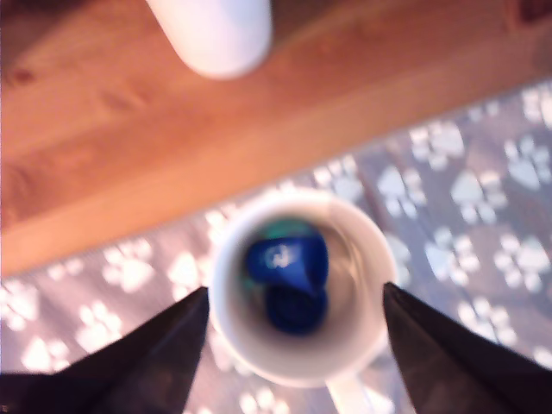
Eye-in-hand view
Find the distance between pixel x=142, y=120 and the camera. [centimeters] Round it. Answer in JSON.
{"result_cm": 28}
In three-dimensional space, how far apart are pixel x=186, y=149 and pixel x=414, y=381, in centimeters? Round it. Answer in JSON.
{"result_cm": 22}
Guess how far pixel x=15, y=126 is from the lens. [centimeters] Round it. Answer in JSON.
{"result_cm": 29}
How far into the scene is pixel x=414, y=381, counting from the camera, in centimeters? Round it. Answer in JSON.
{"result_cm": 11}
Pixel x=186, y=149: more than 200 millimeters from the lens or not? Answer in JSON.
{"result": true}
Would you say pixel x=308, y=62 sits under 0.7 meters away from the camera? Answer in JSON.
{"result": true}
